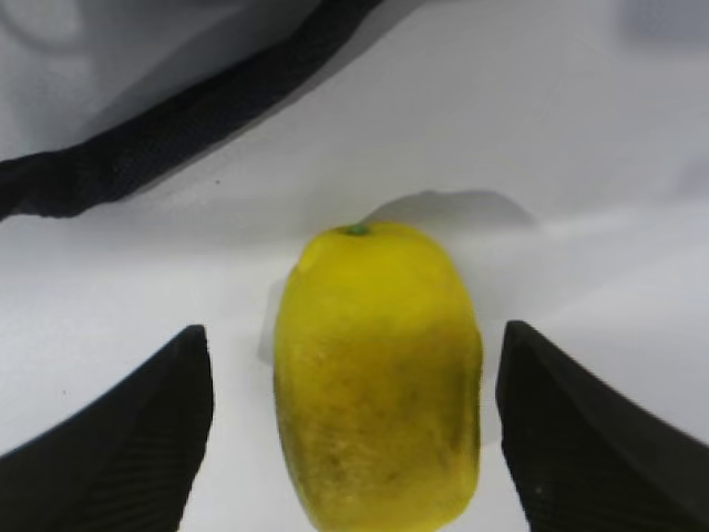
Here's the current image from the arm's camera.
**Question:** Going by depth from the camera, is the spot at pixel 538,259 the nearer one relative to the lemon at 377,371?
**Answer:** no

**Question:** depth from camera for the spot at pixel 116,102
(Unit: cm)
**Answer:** It's 14.2 cm away.

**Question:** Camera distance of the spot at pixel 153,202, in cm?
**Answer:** Around 14.9 cm.

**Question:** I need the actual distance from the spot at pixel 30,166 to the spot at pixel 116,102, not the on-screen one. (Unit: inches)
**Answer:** Looks like 1.1 in.

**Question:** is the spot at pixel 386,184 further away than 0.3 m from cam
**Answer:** no

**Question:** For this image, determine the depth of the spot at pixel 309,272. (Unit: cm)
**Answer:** It's 12.3 cm away.

